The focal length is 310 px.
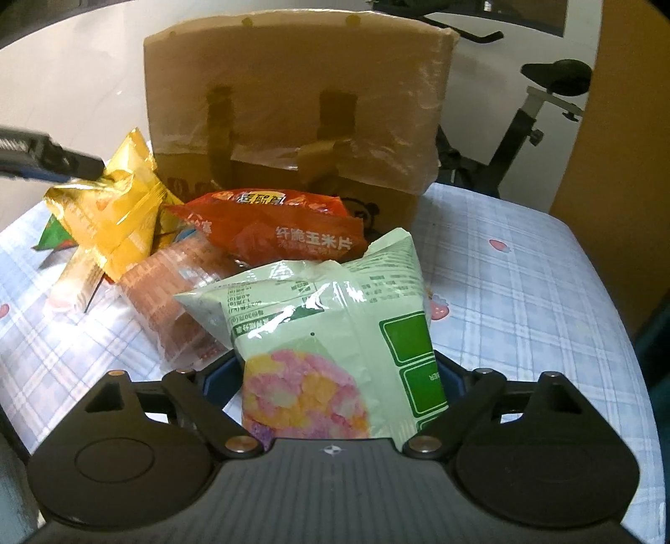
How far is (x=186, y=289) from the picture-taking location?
0.20 meters

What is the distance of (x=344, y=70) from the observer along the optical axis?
0.19 metres

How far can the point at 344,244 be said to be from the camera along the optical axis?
0.540 ft

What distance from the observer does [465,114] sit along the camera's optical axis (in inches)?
45.46

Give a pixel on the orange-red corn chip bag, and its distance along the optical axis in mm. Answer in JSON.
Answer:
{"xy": [276, 225], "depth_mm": 176}

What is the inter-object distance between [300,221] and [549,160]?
1.20m

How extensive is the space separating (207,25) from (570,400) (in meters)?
0.32

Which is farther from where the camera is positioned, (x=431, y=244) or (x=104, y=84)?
(x=104, y=84)

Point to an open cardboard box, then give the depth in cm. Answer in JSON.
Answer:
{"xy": [293, 105], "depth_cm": 21.4}

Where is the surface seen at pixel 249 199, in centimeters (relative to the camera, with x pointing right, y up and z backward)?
(-4.9, 4.7, -18.3)

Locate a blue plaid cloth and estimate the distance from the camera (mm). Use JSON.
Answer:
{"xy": [523, 293], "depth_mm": 278}

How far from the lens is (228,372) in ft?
0.34

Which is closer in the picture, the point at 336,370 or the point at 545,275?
the point at 336,370

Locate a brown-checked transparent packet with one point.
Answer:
(175, 288)

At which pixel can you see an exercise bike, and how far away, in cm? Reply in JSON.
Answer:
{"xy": [517, 136], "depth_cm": 77.2}

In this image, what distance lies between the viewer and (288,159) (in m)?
0.24

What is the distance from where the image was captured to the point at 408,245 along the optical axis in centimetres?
13.4

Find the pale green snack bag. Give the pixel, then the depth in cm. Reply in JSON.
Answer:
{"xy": [335, 327], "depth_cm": 10.4}

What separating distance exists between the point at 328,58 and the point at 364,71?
1.11 inches

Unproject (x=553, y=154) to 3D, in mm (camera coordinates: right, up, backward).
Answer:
(837, 461, -884)

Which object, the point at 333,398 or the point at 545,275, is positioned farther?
the point at 545,275

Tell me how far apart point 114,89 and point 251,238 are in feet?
3.89

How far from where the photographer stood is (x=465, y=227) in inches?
14.43
